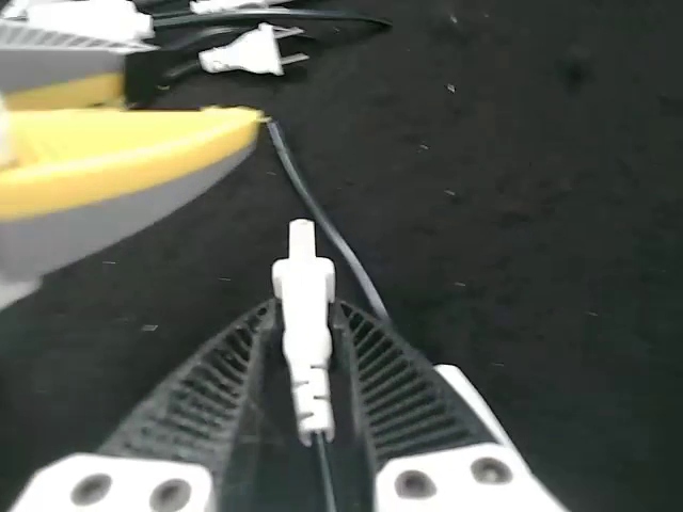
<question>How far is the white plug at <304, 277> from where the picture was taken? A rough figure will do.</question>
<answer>12 cm</answer>
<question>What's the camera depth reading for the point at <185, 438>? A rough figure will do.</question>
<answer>8 cm</answer>
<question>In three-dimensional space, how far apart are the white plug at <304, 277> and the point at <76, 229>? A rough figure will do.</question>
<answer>5 cm</answer>
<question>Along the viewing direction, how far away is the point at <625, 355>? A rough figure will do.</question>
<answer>21 cm</answer>
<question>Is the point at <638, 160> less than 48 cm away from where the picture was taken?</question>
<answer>yes</answer>
